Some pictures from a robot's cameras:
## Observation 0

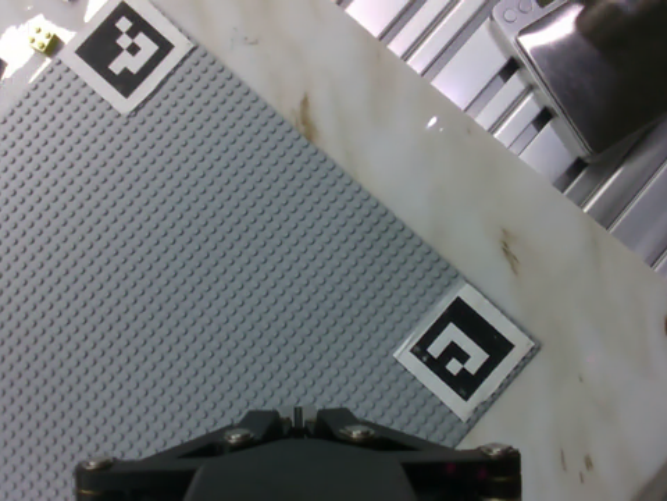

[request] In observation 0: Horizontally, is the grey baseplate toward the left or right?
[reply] left
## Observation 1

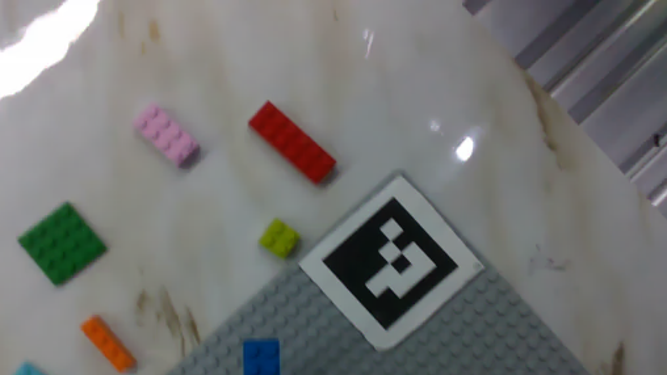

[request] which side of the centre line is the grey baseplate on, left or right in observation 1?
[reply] right
